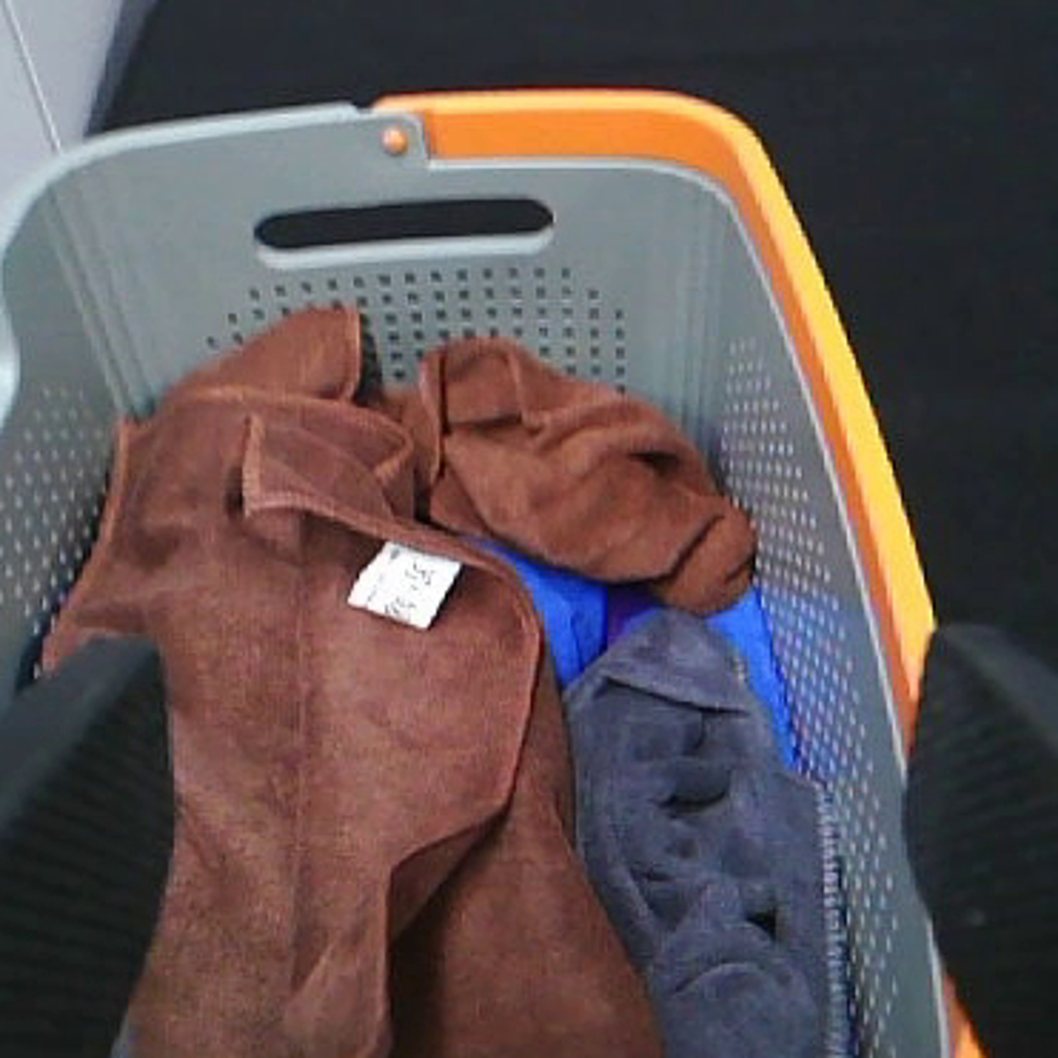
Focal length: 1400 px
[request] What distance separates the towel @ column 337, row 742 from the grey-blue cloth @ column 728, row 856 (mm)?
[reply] 119 millimeters
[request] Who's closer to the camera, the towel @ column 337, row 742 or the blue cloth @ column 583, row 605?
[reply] the towel
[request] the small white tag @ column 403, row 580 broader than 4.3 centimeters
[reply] no
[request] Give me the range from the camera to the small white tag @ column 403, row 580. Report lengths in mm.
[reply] 455 millimeters
